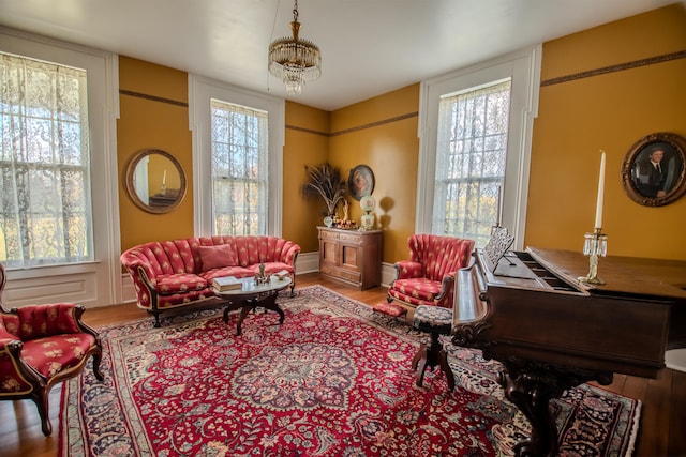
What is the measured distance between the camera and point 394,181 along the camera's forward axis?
16.4 ft

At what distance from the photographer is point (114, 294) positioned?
13.1ft

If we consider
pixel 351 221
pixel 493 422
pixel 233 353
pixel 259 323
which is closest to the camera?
pixel 493 422

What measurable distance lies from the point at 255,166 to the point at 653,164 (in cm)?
507

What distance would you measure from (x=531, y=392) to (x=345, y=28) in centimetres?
348

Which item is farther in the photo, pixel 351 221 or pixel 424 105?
pixel 351 221

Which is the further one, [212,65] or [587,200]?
[212,65]

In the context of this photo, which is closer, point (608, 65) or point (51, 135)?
point (608, 65)

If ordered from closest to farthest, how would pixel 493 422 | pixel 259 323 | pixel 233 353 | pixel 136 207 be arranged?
pixel 493 422 < pixel 233 353 < pixel 259 323 < pixel 136 207

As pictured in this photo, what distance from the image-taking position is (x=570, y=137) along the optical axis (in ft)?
10.6

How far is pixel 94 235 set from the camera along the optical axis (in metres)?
3.83

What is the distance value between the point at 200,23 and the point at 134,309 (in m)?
3.49

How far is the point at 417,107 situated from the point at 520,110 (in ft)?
4.93

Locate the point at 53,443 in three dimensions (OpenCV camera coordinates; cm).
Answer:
(-167, 124, 171)

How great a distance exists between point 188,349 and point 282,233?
3.04 m

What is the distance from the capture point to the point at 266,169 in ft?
17.5

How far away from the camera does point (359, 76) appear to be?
4398 mm

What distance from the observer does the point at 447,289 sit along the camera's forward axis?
10.6 ft

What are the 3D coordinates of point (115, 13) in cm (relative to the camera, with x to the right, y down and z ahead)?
(-228, -216, 298)

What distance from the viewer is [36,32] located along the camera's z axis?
3373 millimetres

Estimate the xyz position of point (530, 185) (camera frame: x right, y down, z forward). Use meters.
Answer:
(2.22, -0.51, 3.53)

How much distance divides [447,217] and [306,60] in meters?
2.96

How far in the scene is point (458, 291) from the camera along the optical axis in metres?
1.88
